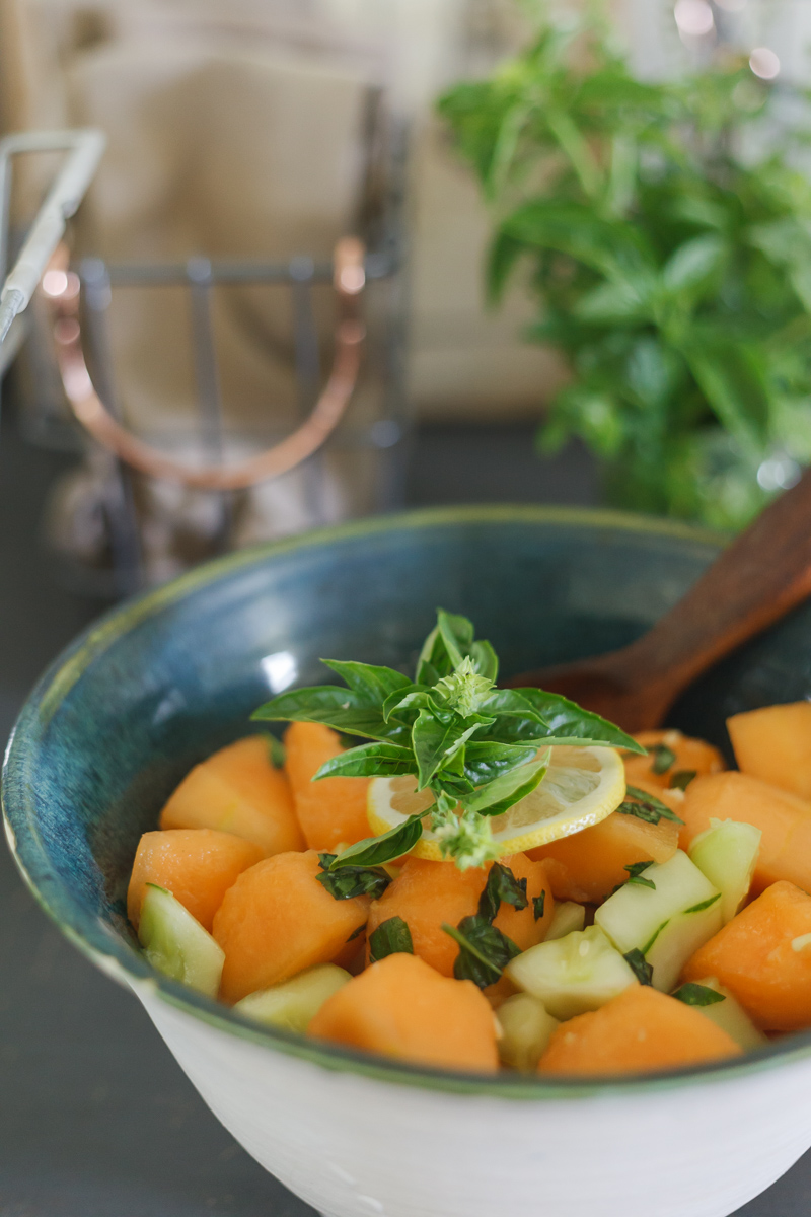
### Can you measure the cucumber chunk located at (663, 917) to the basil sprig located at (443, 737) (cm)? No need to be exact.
About 6 centimetres

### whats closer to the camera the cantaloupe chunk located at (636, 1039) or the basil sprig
The cantaloupe chunk

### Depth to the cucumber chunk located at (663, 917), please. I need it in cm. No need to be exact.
About 34 centimetres

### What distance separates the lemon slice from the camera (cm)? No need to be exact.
About 35 centimetres

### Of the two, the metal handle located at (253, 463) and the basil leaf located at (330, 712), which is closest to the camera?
The basil leaf

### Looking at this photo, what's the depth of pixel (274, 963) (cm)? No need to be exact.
About 33 centimetres

